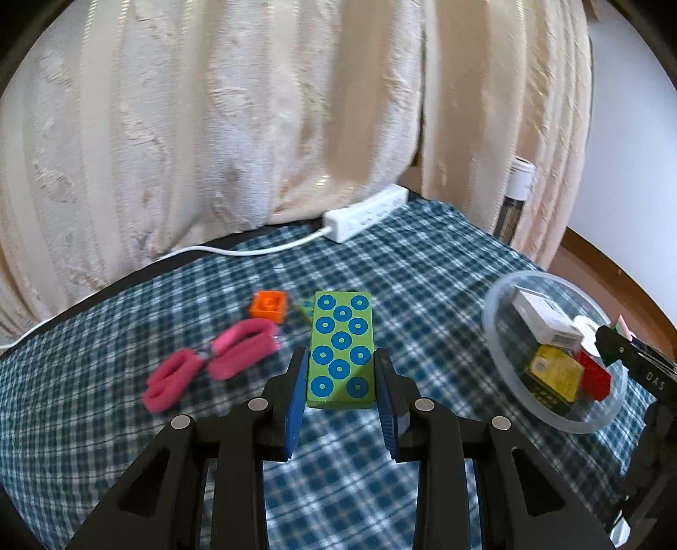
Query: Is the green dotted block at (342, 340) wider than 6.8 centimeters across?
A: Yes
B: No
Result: B: No
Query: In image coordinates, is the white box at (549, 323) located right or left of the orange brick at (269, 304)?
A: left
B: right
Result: B: right
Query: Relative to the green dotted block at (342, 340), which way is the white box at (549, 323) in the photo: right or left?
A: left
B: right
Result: B: right
